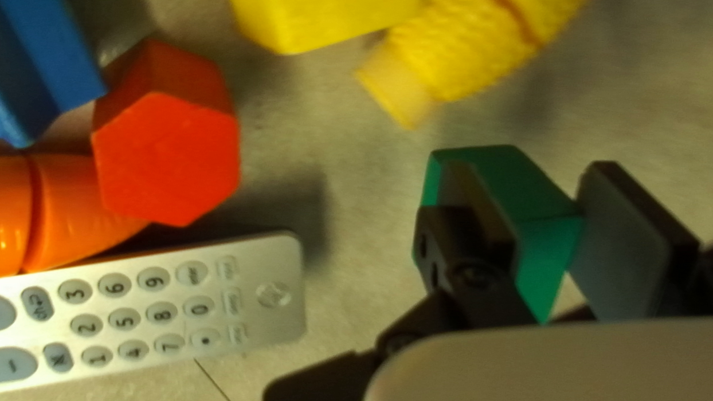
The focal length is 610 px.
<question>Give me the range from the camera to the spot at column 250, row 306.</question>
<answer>roughly 8.0 in</answer>
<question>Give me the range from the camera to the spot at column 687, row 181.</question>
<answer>roughly 10.9 in</answer>
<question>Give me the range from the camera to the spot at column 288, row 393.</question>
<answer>roughly 4.0 in</answer>
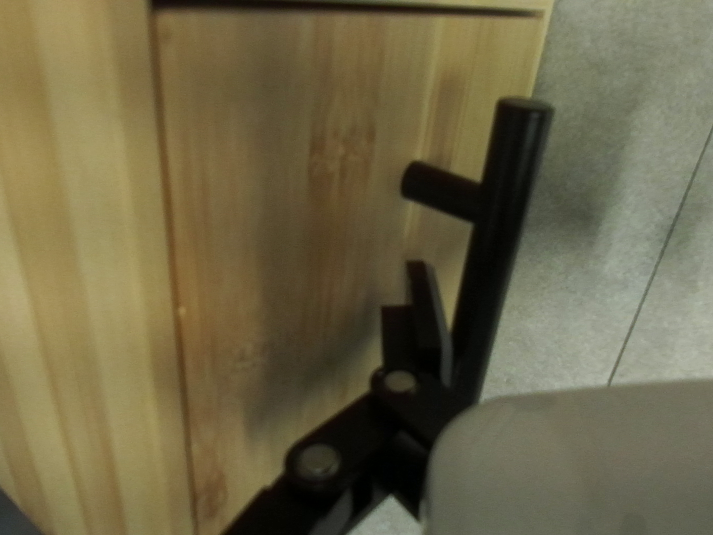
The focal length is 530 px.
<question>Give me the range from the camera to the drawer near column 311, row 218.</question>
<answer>roughly 4.3 in</answer>
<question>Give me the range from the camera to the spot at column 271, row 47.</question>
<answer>roughly 3.3 in</answer>
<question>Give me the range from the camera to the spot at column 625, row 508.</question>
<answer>roughly 2.5 in</answer>
